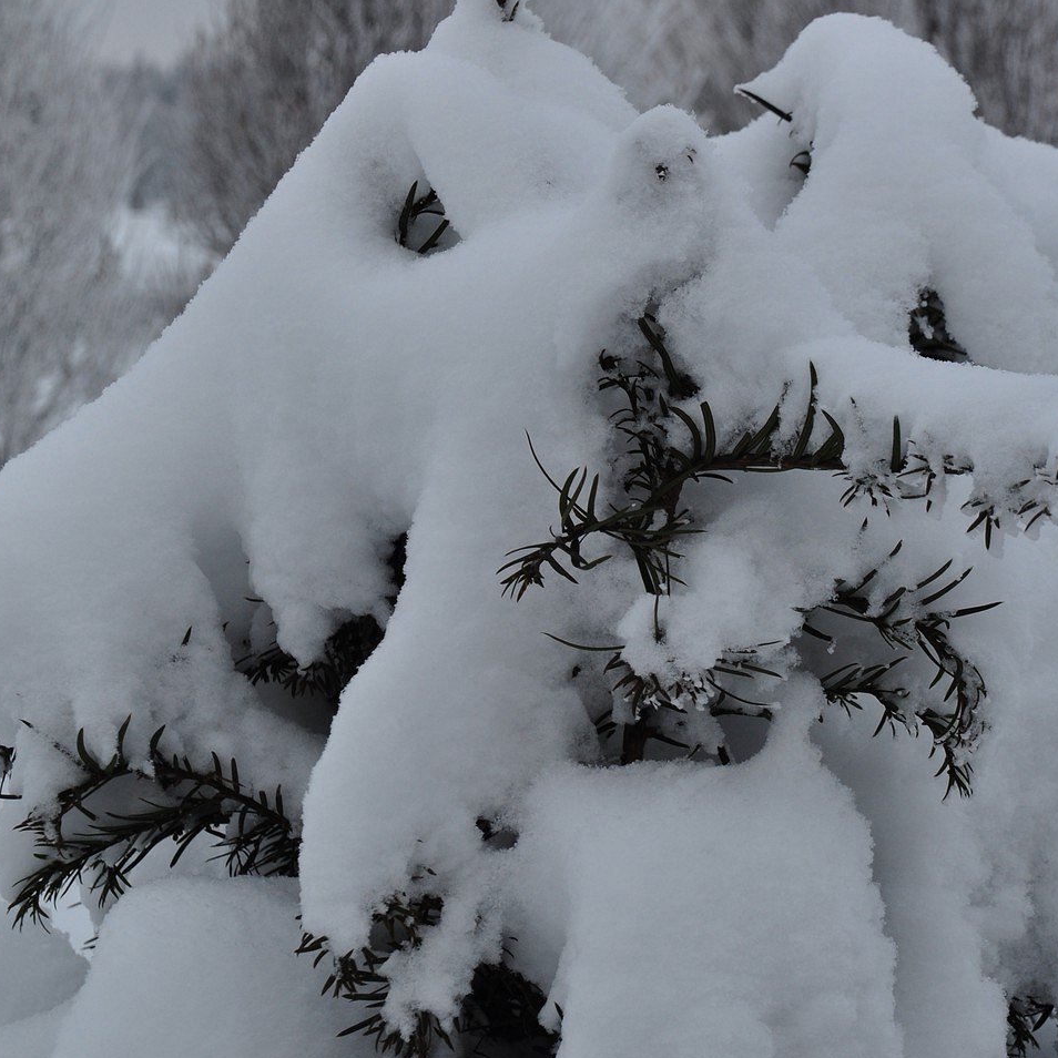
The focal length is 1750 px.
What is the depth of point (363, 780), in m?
0.734
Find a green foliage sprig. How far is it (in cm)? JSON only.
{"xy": [146, 824], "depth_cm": 85.4}
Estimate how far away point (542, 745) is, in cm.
77.5
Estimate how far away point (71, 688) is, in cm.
83.4
